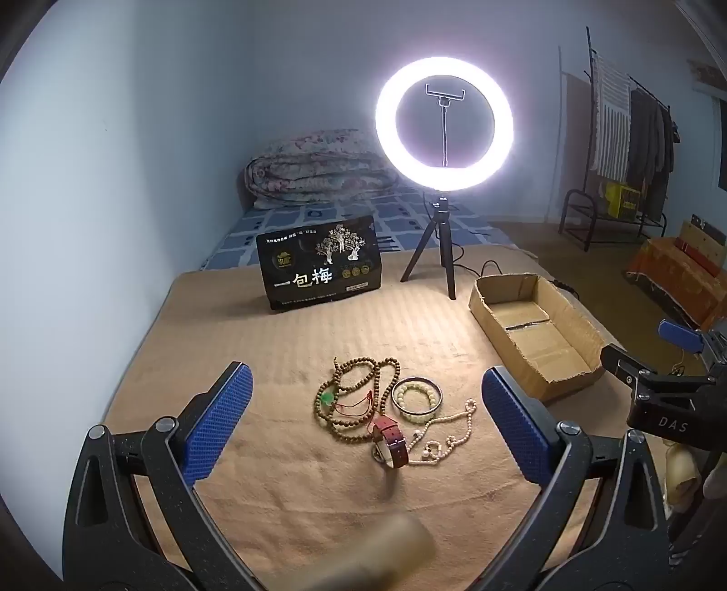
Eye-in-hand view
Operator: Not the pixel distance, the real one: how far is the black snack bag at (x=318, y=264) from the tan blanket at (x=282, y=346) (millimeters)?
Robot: 173 mm.
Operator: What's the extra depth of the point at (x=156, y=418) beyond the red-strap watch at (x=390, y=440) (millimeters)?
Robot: 46 mm.
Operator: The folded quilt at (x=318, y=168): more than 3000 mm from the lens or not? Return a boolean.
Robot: False
